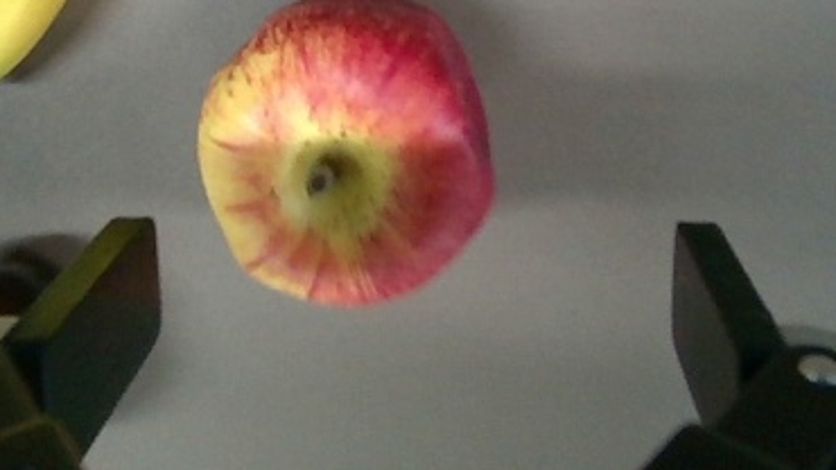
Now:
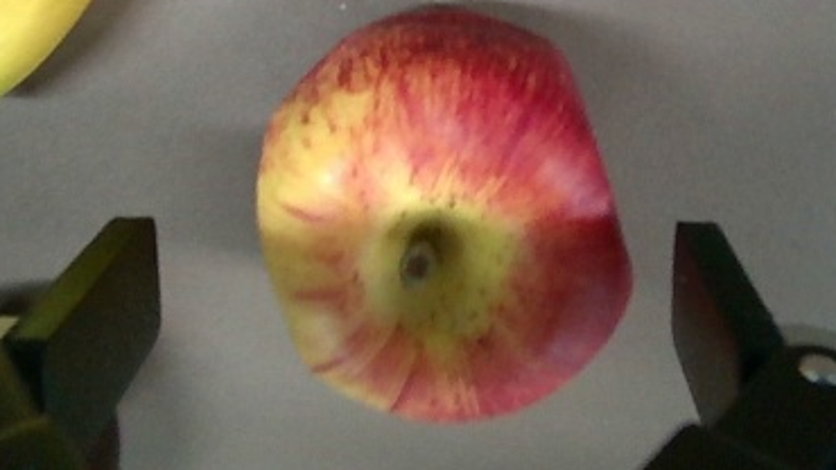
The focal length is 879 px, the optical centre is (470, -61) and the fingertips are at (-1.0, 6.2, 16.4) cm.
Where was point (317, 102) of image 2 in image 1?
[239, 63]
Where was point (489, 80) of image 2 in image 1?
[366, 38]
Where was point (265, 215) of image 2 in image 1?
[203, 151]
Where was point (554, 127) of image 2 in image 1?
[417, 71]
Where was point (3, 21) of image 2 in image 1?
out of view
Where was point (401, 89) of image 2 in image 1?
[300, 48]
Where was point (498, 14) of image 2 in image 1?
out of view
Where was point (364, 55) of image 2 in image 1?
[275, 25]
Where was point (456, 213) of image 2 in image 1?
[347, 140]
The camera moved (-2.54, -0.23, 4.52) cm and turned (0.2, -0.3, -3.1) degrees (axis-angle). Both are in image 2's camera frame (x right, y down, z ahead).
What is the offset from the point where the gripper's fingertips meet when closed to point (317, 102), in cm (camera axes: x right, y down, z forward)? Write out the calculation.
In image 1: (239, 63)
Lens distortion: small
With the camera's turn undone = (239, 63) rotated by (-0.2, 0.3, 3.1) degrees = (237, 53)
Shift in x = 237 - 317 = -80 px
Pixels from centre = 237 - 470 = -233 px
Depth = (focal length * move right - pixels from centre * move ahead) / shift = (879 * (-2.54) - (-233) * 4.52) / (-80) = (-2232.66 - (-1053.16)) / (-80) = -1179.5 / (-80) = 14.7 cm
Right of the camera = (x - centre x) * depth / focal length = (317 - 470) * 14.7 / 879 = -2.6 cm
Down from the camera = (y - centre y) * depth / focal length = (102 - (-61)) * 14.7 / 879 = 2.7 cm
From the fingertips = (right, down, depth) - fingertips = (-2.6, 2.7, 14.7) - (-1.0, 6.2, 16.4) = (-1.6, -3.5, -1.7) cm
Between the fingers? no
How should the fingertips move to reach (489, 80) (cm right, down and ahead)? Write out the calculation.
In image 1: (366, 38)
Lens distortion: small
With the camera's turn undone = (366, 38) rotated by (-0.2, 0.3, 3.1) degrees = (365, 35)
Shift in x = 365 - 489 = -124 px
Pixels from centre = 365 - 470 = -105 px
Depth = (focal length * move right - pixels from centre * move ahead) / shift = (879 * (-2.54) - (-105) * 4.52) / (-124) = (-2232.66 - (-474.6)) / (-124) = -1758.06 / (-124) = 14.2 cm
Right of the camera = (x - centre x) * depth / focal length = (489 - 470) * 14.2 / 879 = 0.3 cm
Down from the camera = (y - centre y) * depth / focal length = (80 - (-61)) * 14.2 / 879 = 2.3 cm
From the fingertips = (right, down, depth) - fingertips = (0.3, 2.3, 14.2) - (-1.0, 6.2, 16.4) = (1.3, -3.9, -2.2) cm
Between the fingers? no
